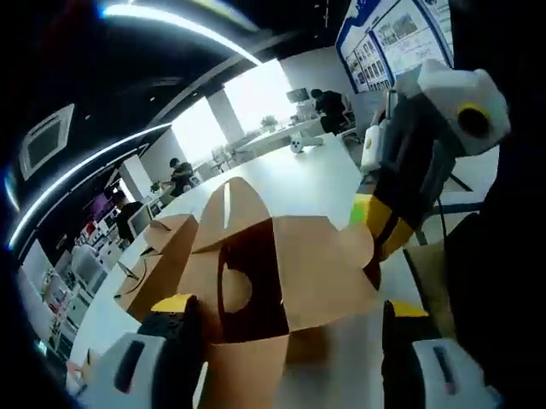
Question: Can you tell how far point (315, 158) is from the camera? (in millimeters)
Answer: 533 millimeters or so.

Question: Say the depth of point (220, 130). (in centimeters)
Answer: Point (220, 130) sits about 405.5 centimeters away.

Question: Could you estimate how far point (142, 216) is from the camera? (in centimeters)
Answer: Somewhere near 164.7 centimeters.

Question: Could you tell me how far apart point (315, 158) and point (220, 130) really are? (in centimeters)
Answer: It comes to 448.1 centimeters.

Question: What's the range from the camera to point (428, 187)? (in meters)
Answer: Depth: 0.099 meters.

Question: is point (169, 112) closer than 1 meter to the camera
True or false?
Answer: false

